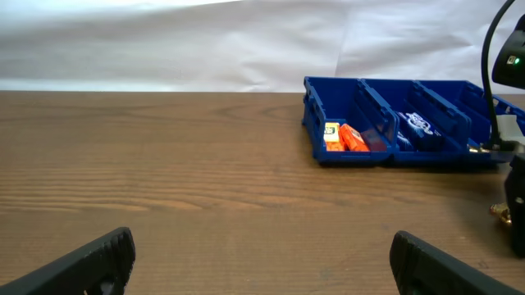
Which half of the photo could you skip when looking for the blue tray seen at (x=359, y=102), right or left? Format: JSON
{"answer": "left"}
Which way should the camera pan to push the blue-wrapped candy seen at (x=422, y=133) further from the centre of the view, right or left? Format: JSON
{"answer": "left"}
